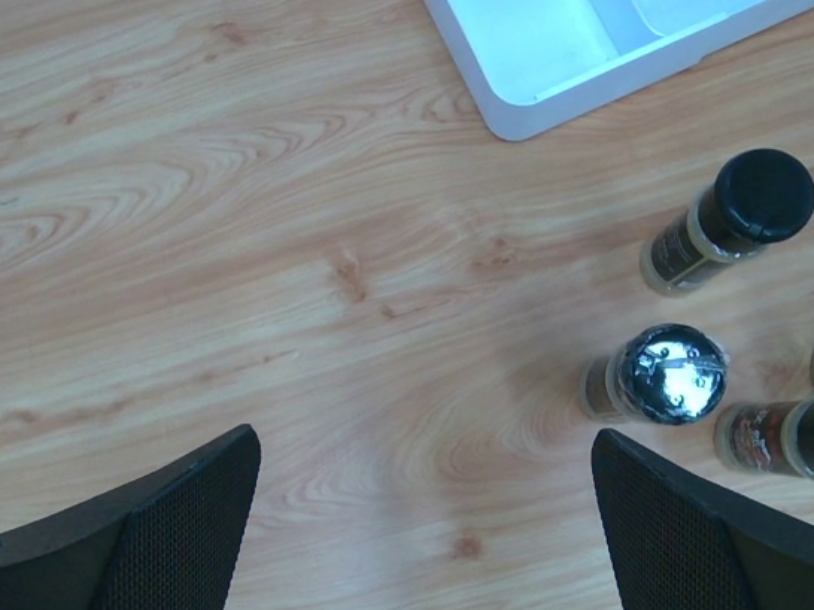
1. left or right of the jaws: the white divided tray at <540, 63>
(1) right
(2) left
1
2. Should the TCP slide left or right to align with the black-lidded jar at <758, 205>?
(1) right
(2) left
1
3. Before grasping the grey-lidded jar at <665, 379>, should you move the gripper right?
(1) No
(2) Yes
2
4. would 170 millimetres of forward travel leave the gripper short of the black-lidded jar at <758, 205>
(1) Yes
(2) No
2
